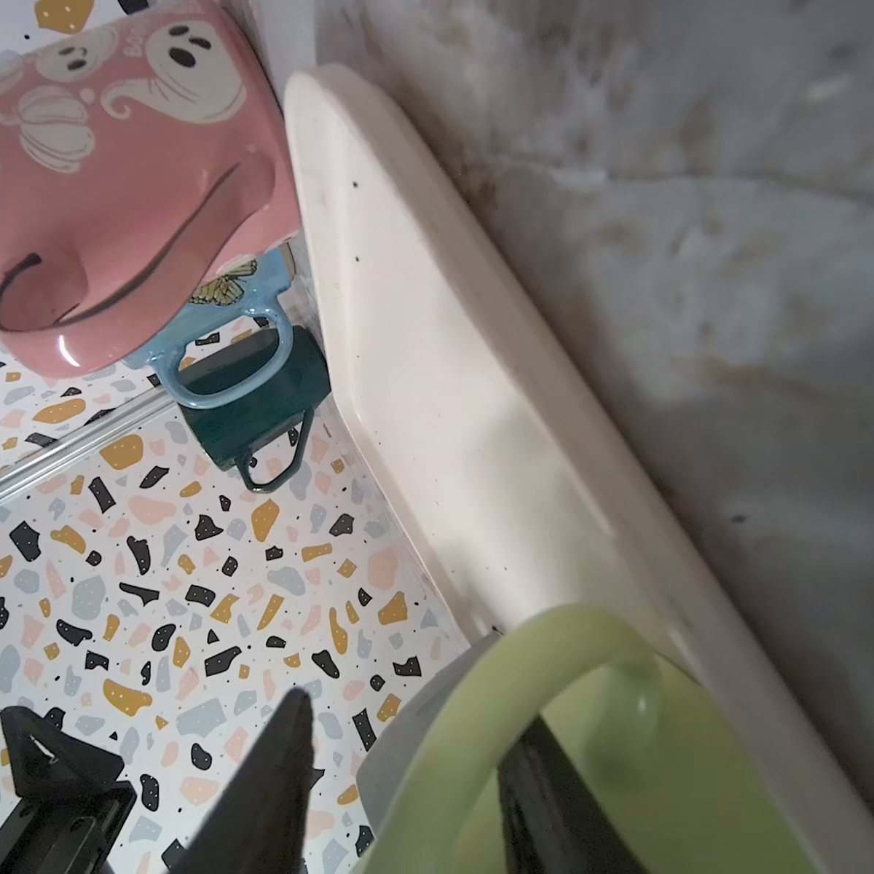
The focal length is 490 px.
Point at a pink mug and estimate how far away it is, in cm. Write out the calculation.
Pixel: (87, 177)
Opposite edges: (43, 48), (153, 335)
Span in pixels = √((153 − 43)² + (335 − 48)²) = 307 px
Actual span ≈ 9.6 cm
Depth = focal length × actual span / span in pixels = 490 × 9.6 / 307 = 15.3 cm
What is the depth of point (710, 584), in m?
0.076
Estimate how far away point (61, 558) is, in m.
0.770
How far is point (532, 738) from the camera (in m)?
0.078
